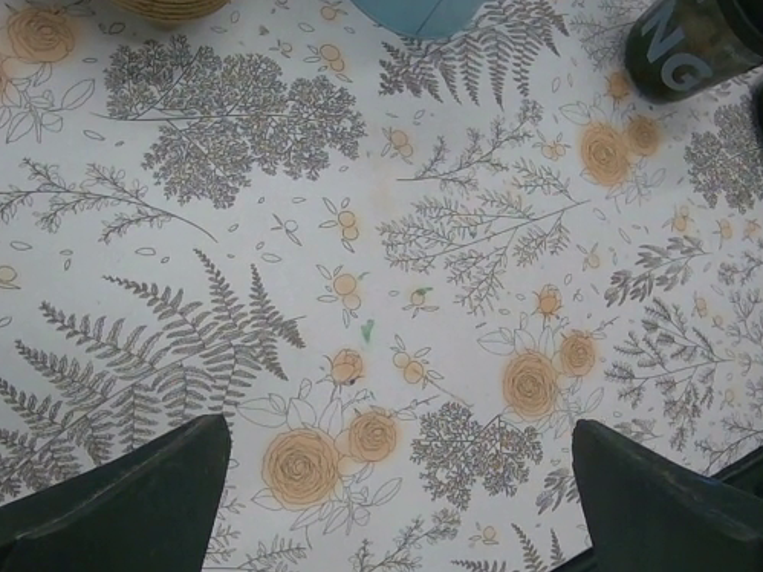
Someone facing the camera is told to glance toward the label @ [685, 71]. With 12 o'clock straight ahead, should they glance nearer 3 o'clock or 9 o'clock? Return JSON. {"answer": "9 o'clock"}
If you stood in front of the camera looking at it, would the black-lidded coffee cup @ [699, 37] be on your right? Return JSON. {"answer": "no"}
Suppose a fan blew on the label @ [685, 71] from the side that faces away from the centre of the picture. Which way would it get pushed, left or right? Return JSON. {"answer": "left"}
